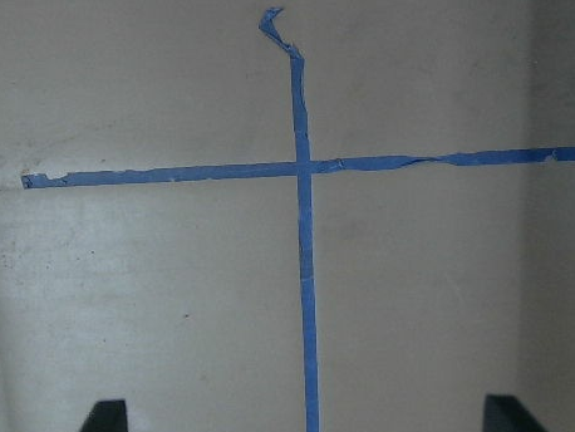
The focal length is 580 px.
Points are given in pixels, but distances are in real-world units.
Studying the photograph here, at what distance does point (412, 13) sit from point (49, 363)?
0.38 metres

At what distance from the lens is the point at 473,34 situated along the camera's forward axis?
1.340ft

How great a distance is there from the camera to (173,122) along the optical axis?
419 mm

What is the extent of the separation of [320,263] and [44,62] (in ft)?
0.82

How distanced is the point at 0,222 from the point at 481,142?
0.36 m

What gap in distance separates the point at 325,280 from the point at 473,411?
158 millimetres

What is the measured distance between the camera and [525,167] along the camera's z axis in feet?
1.40

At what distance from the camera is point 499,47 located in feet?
1.35

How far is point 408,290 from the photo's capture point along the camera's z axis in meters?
0.45

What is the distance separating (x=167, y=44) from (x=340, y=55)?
0.406 feet

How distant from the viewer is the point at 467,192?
16.97 inches

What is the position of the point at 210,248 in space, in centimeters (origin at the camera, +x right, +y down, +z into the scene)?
(-5.8, 2.4, 43.8)

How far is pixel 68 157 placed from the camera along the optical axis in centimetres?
42.3

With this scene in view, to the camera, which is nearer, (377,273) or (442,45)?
(442,45)

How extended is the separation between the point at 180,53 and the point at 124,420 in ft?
1.03

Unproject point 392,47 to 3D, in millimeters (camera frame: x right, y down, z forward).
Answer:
(74, -119, 409)

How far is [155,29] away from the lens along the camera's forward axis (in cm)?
40.5

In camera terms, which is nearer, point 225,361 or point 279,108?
point 279,108

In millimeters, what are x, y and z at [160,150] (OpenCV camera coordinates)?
(-94, -49, 422)

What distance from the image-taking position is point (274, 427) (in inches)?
18.46
